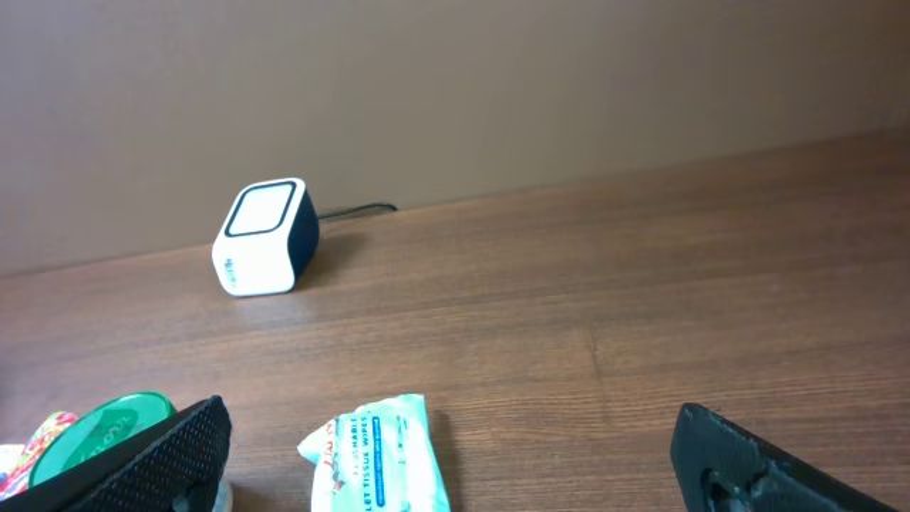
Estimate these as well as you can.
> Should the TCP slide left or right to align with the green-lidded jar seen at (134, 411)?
Left for the green-lidded jar seen at (134, 411).
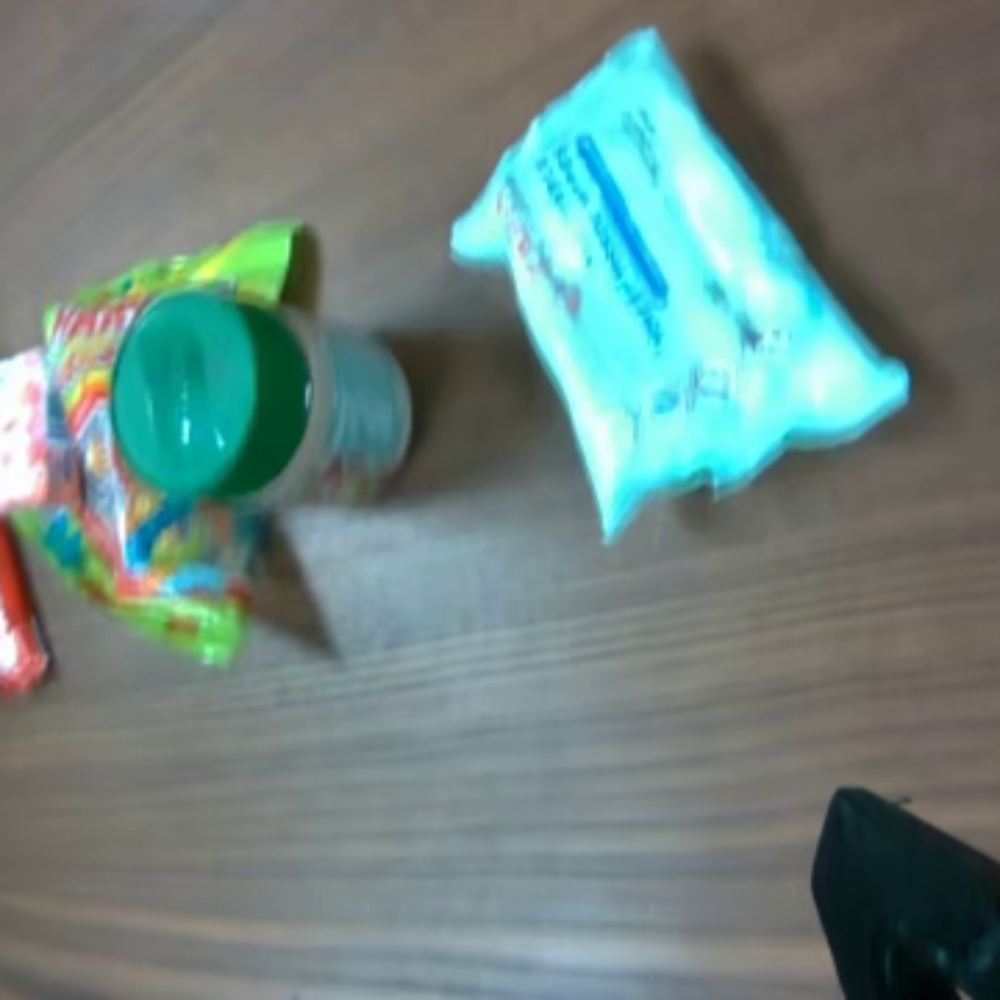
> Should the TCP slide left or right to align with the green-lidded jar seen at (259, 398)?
Left for the green-lidded jar seen at (259, 398).
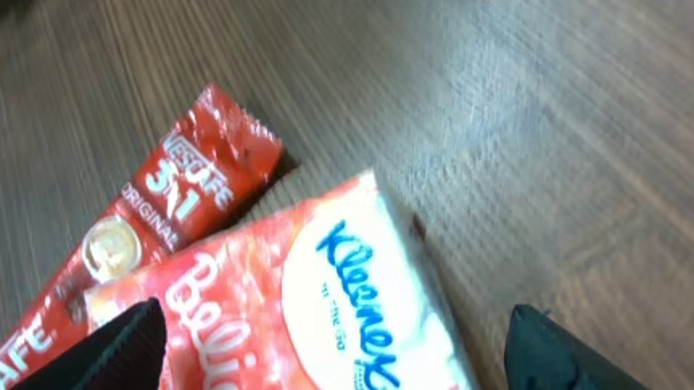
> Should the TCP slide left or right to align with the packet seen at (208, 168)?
Left for the packet seen at (208, 168).
